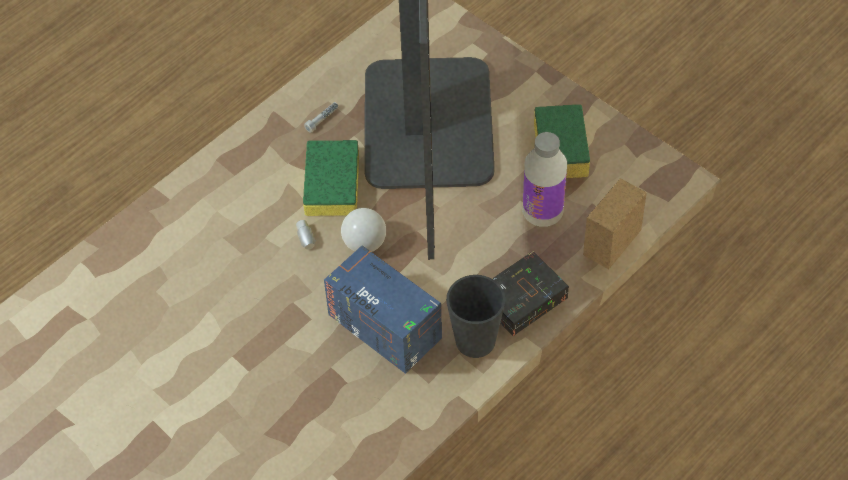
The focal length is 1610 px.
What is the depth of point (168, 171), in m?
2.887
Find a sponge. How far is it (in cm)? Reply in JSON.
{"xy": [568, 134], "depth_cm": 209.2}
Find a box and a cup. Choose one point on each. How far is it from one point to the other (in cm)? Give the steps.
Box: pixel (383, 308), depth ~ 188.9 cm
Cup: pixel (475, 307), depth ~ 193.8 cm
Difference across the image ~ 11.0 cm
Depth difference = 193.8 - 188.9 = 4.9 cm
Distance = sqrt(difference across the image**2 + depth difference**2) = sqrt(11.0**2 + 4.9**2) = 12.0 cm
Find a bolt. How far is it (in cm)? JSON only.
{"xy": [320, 117], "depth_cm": 215.0}
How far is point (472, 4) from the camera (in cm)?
310.9
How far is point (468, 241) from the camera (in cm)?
204.0
